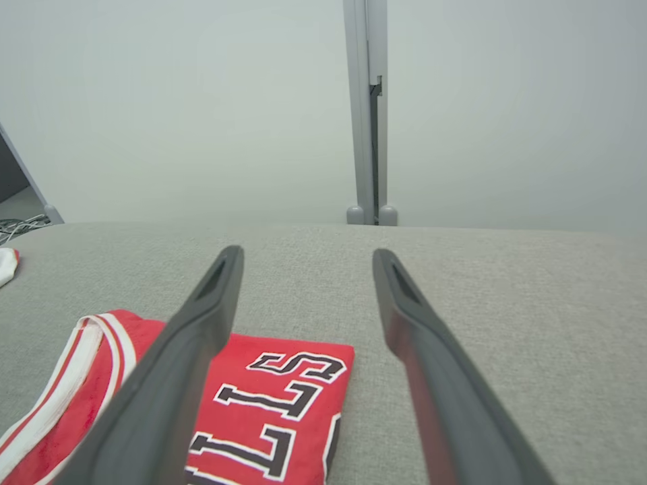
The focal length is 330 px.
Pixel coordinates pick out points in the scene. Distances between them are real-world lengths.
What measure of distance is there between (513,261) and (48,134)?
108.3 cm

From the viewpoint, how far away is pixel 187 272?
0.38 meters

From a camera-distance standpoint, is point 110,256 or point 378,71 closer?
point 110,256

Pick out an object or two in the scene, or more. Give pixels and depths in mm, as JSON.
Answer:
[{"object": "jersey", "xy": [259, 411], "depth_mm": 200}]

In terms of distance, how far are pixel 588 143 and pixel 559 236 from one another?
28.1 cm

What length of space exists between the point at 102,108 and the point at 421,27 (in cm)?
70.7

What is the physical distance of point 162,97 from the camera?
684 millimetres

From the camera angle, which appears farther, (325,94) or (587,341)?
(325,94)

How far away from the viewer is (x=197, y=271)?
1.233 ft

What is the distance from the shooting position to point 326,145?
65.8 cm

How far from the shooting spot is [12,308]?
0.36 m

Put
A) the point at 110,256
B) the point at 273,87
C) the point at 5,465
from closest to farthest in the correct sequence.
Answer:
the point at 5,465
the point at 110,256
the point at 273,87

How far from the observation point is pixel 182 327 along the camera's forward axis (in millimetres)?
74

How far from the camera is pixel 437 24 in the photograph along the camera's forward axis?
0.50 metres

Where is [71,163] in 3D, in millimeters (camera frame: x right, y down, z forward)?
(-689, -217, 858)

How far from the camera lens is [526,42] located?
0.49m

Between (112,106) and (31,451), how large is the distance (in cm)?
75.7

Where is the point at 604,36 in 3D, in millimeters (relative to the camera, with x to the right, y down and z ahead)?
(403, -295, 460)
